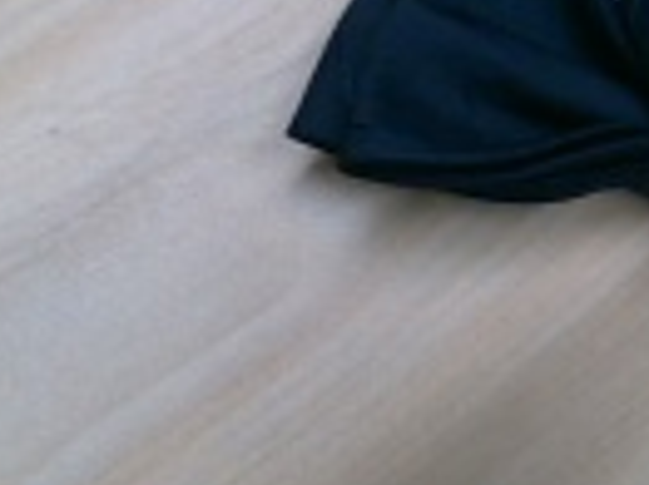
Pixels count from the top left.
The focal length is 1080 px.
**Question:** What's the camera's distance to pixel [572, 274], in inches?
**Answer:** I'd estimate 6.5 inches.

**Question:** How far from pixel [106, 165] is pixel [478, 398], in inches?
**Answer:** It's about 2.7 inches.

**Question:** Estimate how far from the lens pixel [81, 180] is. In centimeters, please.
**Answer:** Roughly 17.6 centimeters from the viewpoint.

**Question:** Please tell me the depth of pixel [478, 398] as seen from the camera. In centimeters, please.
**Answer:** It's about 16.1 centimeters away.

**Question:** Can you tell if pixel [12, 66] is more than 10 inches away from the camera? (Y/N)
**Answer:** N

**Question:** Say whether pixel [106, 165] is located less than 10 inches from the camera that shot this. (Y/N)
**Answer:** Y

